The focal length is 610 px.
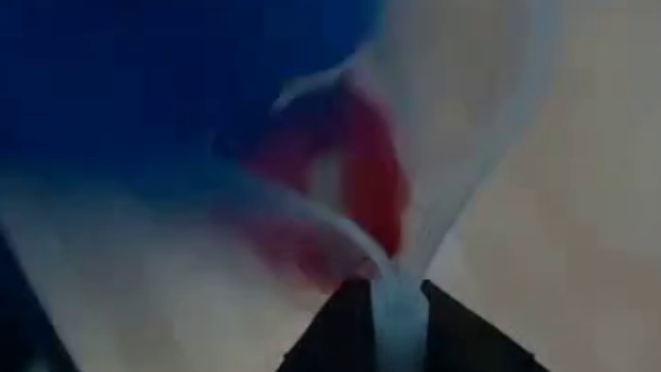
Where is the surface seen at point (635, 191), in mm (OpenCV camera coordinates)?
(144, 3, 290)

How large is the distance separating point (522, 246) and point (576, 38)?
0.335 ft

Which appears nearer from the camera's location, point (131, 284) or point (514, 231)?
point (514, 231)

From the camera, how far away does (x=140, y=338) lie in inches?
14.32

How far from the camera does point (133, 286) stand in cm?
35.8

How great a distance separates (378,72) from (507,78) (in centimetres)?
6.2

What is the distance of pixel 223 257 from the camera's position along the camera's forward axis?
1.130 ft

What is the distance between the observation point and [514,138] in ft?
0.977

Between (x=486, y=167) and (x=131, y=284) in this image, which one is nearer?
(x=486, y=167)

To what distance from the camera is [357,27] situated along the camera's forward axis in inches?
11.90

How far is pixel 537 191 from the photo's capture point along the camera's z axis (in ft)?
0.986

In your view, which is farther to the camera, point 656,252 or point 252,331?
point 252,331

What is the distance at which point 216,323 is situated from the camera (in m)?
0.353

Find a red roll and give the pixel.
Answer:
[354,167]

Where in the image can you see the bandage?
[401,329]

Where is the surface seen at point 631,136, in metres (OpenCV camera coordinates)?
(0.140, -0.023, 0.286)

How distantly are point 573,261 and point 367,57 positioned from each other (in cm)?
14.3

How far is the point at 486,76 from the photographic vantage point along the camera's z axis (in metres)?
0.295

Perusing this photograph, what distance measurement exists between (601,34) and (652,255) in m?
0.108
